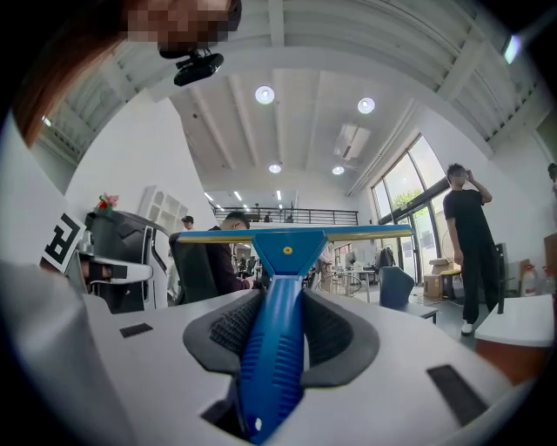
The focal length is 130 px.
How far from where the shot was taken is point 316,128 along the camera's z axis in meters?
4.42

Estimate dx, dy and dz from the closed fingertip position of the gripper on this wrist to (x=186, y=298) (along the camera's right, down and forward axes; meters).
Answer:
(-0.654, 0.468, 0.631)

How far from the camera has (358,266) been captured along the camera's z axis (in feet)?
7.15

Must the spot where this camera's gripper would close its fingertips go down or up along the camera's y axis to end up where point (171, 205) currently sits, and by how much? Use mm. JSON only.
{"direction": "up", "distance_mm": 440}

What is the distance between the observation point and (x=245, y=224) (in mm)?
1078

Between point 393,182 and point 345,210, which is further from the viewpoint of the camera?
point 345,210

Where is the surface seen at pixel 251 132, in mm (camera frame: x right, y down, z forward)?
(-1272, -3908, 4915)

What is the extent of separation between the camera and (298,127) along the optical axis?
15.037 feet

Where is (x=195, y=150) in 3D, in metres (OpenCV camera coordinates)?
(-4.127, -3.573, 5.230)

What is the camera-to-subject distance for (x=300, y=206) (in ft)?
21.39

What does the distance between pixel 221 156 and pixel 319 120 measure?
4.69 metres

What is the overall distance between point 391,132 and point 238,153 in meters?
6.40

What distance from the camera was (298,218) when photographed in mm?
6479

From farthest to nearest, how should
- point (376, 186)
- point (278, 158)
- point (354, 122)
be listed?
point (278, 158) → point (376, 186) → point (354, 122)

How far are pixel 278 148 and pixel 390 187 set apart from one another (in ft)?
16.77

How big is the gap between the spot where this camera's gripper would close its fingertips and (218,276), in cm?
68.7

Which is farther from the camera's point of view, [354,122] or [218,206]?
[218,206]

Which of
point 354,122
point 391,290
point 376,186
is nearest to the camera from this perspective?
point 391,290

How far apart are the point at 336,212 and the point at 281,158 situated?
151.25 inches

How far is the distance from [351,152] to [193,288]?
20.450ft

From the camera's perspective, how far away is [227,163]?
6.16 metres

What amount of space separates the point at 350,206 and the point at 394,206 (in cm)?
248.8

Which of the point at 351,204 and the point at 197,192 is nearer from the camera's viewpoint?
the point at 197,192

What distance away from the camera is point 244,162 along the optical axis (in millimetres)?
6427

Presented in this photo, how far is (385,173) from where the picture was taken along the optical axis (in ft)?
14.54

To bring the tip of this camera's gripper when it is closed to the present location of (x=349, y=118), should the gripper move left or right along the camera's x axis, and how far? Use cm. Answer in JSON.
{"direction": "right", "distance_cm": 251.2}

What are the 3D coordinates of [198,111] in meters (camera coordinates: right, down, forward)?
(-3.077, -4.217, 3.575)
